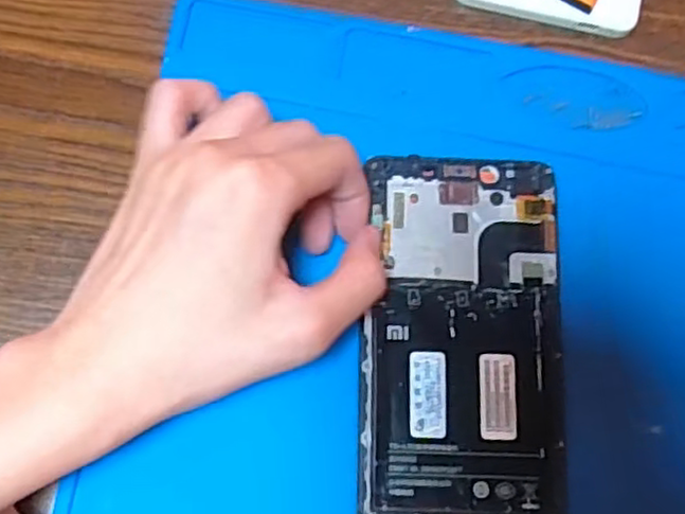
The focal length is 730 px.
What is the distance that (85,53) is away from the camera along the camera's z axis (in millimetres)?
294

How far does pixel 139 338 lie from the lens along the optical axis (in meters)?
0.21

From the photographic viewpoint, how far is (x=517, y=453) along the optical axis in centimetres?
25.9

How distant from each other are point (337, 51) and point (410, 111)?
0.127ft

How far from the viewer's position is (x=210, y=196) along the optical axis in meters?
0.22

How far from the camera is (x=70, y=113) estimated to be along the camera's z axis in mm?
286

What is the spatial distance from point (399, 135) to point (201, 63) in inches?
3.28

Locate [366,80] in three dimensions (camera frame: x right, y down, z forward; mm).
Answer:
(9, -69, 297)

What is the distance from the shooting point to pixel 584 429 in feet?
0.87

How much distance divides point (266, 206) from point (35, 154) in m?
0.12

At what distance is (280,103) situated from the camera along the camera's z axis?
291 mm

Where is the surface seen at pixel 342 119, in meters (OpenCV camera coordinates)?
(-0.001, -0.053, 0.292)

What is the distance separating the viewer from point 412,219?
10.98 inches

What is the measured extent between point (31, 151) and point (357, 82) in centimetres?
13.1

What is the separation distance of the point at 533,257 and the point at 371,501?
0.11 metres

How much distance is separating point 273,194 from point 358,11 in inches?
4.86

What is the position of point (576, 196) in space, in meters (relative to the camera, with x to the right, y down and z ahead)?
(0.089, -0.022, 0.289)

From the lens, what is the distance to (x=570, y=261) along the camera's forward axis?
281mm
